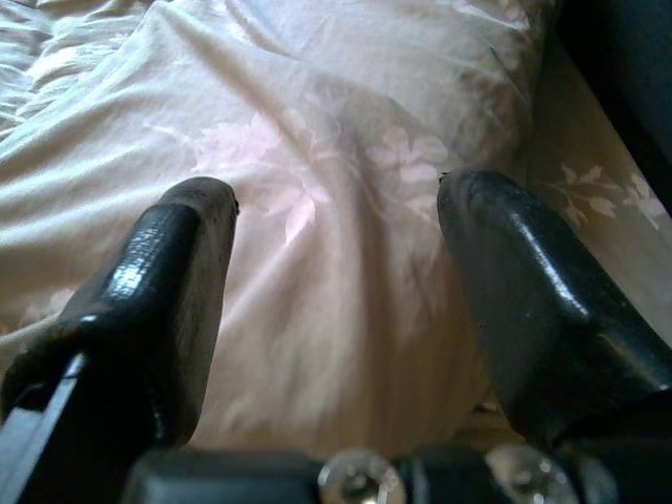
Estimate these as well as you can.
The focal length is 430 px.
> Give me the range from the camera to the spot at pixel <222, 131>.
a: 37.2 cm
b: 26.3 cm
b
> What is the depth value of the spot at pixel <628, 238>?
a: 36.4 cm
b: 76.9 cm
a
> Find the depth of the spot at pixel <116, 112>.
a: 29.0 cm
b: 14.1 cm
a
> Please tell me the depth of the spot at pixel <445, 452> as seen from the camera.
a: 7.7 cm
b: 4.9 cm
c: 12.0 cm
b
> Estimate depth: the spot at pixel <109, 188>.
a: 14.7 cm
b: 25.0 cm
b
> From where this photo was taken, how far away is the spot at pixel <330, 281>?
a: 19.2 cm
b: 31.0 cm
a
